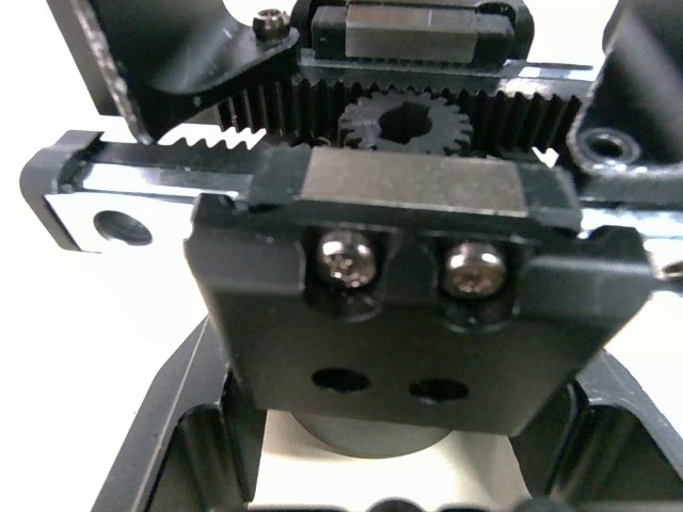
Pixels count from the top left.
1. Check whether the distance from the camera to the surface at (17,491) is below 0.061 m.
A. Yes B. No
B
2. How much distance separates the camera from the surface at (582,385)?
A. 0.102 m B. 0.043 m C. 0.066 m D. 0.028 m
C
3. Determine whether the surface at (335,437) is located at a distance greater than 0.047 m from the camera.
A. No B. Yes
B
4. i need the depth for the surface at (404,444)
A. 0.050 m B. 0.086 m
B
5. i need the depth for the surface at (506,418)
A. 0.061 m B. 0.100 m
A
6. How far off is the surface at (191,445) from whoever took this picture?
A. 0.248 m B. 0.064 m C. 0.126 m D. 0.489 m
B
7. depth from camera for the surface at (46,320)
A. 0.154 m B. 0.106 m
B
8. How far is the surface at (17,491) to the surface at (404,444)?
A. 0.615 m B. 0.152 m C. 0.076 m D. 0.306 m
C
